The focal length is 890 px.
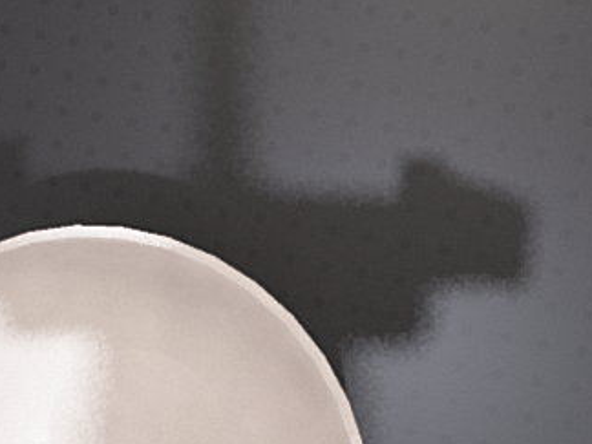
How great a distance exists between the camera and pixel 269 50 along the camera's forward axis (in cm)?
30.4

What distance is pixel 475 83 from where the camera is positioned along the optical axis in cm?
30.2

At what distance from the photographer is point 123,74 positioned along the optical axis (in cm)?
30.7

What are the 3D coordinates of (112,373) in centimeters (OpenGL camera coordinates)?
(-6.5, -5.3, -31.0)

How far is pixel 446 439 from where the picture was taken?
311 mm

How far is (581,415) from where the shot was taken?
308mm

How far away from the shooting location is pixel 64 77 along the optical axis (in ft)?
1.009

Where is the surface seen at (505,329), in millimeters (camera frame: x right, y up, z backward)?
(69, -36, -307)

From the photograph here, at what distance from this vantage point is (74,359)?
31.0 centimetres

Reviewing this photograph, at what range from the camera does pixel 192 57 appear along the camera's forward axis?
30.5 cm

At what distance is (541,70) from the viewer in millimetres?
300
